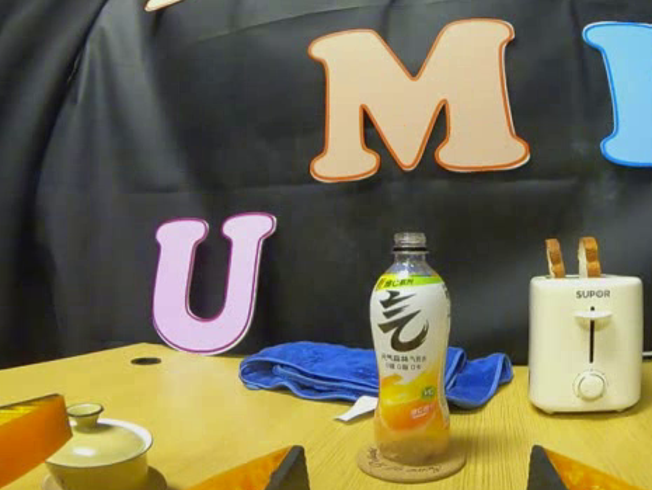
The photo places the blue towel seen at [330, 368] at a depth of 0.624 m.
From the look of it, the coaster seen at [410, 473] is 0.339 m from the camera.
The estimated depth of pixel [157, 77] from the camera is 0.974 m.
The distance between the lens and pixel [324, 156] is 0.786 m.
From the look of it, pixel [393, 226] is 0.755 m from the camera.
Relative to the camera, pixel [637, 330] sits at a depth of 0.394 m.
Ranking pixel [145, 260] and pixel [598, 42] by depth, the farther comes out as pixel [145, 260].
